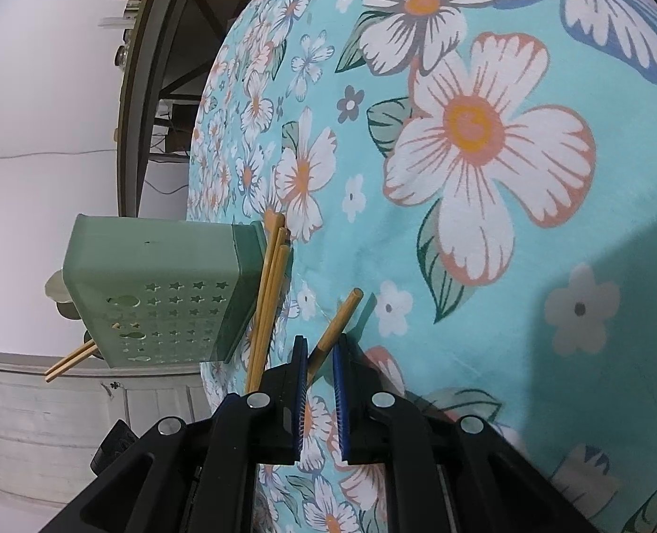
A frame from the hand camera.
**hey which is further back, point (388,281) or point (322,118)**
point (322,118)

**nearer the camera? point (353,284) or point (190,77)**
point (353,284)

**Tell me how far it is between point (442,328) and point (322,118).**
approximately 11.0 cm

**How far from the camera would you say point (388,126) is?**
approximately 9.3 cm

**I want to know how far point (388,126) is from point (348,99).**
approximately 3.3 cm

**Pick the nearer of point (442,328) and point (348,99).**
point (442,328)

